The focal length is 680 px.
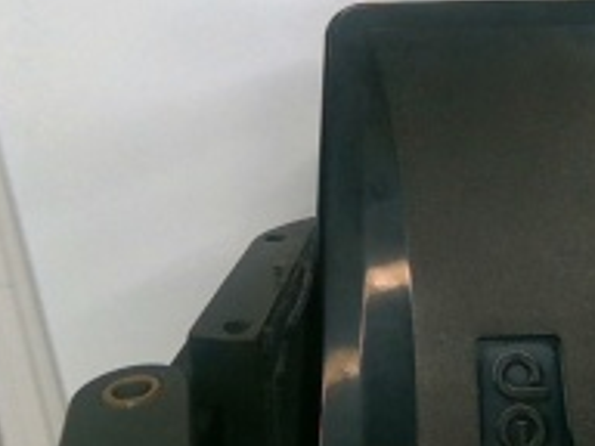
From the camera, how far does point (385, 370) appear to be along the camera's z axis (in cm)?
7.7

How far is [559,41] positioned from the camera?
0.308ft

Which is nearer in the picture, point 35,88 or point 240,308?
point 240,308

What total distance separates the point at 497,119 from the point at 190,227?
0.063 m

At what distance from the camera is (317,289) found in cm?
8.6

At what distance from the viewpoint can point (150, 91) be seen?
0.474 feet

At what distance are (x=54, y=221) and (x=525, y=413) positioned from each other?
95mm

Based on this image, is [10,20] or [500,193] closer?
[500,193]

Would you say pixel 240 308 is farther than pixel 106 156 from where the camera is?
No

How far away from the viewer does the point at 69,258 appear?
130 mm

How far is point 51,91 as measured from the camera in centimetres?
14.8

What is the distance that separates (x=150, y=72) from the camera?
14.6 centimetres

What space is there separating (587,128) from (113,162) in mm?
90

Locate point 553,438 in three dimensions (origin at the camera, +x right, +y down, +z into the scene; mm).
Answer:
(28, 24, 70)

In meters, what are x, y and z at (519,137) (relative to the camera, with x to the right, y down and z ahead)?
(0.030, -0.012, 0.088)

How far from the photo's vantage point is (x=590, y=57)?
9.2 centimetres

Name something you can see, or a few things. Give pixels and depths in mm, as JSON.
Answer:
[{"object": "black whiteboard eraser", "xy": [500, 339], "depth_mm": 76}]

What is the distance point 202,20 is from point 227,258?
0.055m
